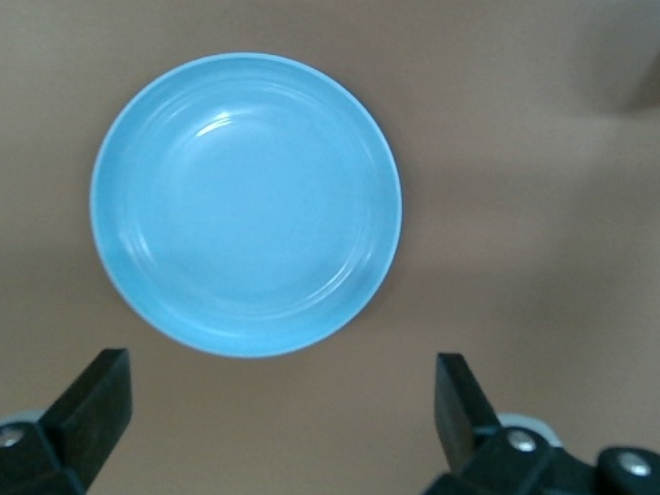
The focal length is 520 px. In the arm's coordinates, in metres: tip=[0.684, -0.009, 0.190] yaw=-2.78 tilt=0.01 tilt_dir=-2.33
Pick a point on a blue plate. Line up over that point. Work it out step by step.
Blue plate: at (248, 197)
Where the gripper would land: (299, 232)
Gap right in the image ≈ -0.034 m
Gap up in the image ≈ 0.025 m
Image right, in the arm's axes = (cos(yaw), sin(yaw)) = (cos(-2.78), sin(-2.78)) = (-0.935, -0.354)
Image up, in the arm's axes = (-sin(yaw), cos(yaw)) = (0.354, -0.935)
Move = gap right × image right + gap up × image up = -0.034 × (-0.935, -0.354) + 0.025 × (0.354, -0.935) = (0.041, -0.011) m
New position = tip + move = (0.684, -0.009) + (0.041, -0.011) = (0.725, -0.020) m
Length of the move = √(0.041² + (-0.011)²) = 0.042 m
Lined up to begin with (within 0.02 m)? 0.042 ≥ 0.02, so no
